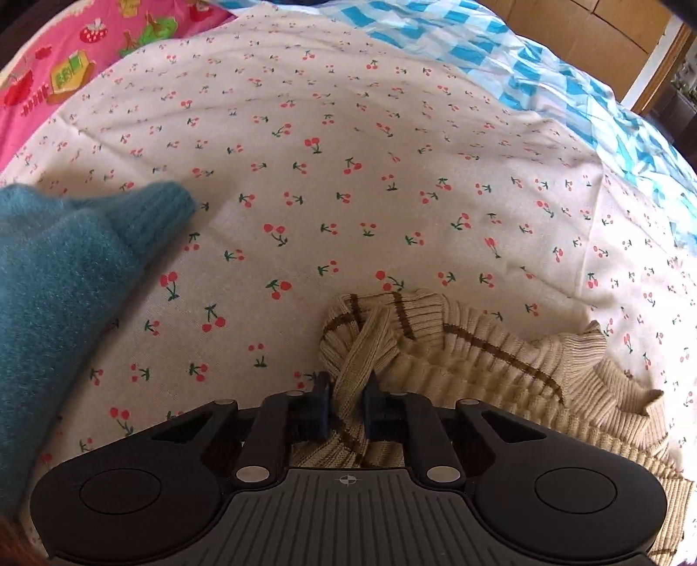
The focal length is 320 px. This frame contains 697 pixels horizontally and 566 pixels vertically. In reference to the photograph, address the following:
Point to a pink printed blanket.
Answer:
[65, 57]

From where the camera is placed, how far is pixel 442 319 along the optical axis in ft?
0.568

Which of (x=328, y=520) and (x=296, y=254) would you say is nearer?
(x=328, y=520)

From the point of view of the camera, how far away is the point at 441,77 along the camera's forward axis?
0.326 meters

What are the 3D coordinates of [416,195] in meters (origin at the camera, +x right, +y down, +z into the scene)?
(0.048, -0.076, 0.224)

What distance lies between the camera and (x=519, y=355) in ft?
0.532

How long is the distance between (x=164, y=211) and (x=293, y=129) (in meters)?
0.133

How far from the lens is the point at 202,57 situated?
0.284 m

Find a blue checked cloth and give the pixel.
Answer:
(567, 75)

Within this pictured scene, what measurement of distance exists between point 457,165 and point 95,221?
26.0 cm

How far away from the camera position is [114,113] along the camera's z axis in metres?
0.232

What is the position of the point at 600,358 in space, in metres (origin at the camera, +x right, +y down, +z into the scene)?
(0.172, 0.040, 0.171)

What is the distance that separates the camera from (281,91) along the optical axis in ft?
0.884

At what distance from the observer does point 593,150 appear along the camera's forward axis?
301 millimetres

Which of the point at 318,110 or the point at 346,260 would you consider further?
the point at 318,110

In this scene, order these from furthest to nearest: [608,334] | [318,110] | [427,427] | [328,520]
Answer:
[318,110] → [608,334] → [427,427] → [328,520]

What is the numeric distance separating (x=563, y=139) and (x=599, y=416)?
12.58 inches

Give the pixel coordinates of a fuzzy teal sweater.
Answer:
[52,284]

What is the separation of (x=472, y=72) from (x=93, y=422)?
0.557m

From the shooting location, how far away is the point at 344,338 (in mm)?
157
